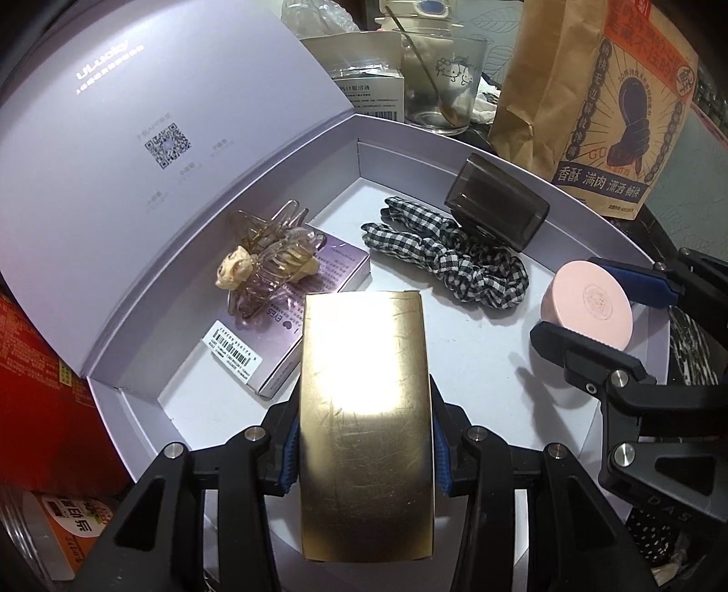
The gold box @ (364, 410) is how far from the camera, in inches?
Around 3.4 inches.

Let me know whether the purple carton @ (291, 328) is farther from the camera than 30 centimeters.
no

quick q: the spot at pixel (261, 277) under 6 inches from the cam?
yes

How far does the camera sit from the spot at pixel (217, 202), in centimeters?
Depth: 11.4 centimeters.

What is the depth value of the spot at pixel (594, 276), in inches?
Maybe 3.9 inches.

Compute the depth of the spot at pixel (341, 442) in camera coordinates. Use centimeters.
About 8.0 centimeters.

